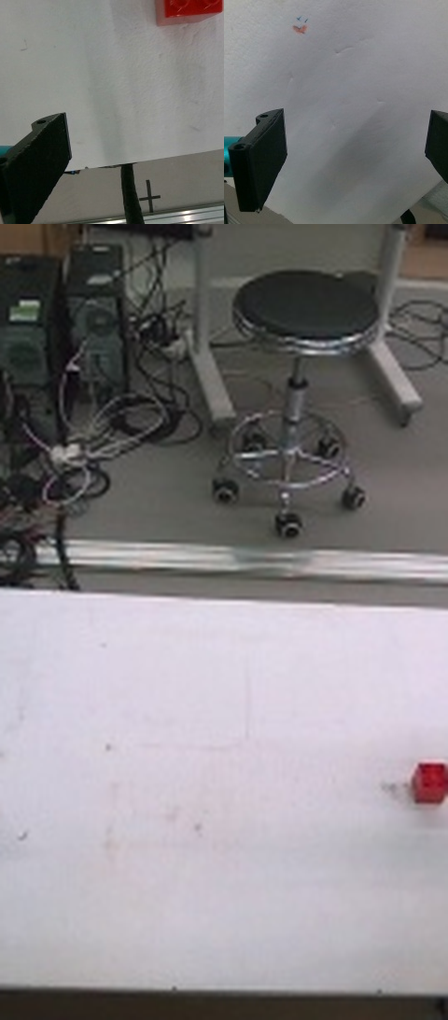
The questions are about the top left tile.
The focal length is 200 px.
Need depth of the brick @ (188, 10) from the camera. Answer in m.
Answer: 0.10 meters
Let me know the depth of pixel (214, 136). Answer in m.
Answer: 0.16 meters
Give me the range from the camera to pixel (176, 141). Answer in m.
Answer: 0.17 meters
From this vantage point, how far off is pixel (133, 103), in m?
Answer: 0.16 meters
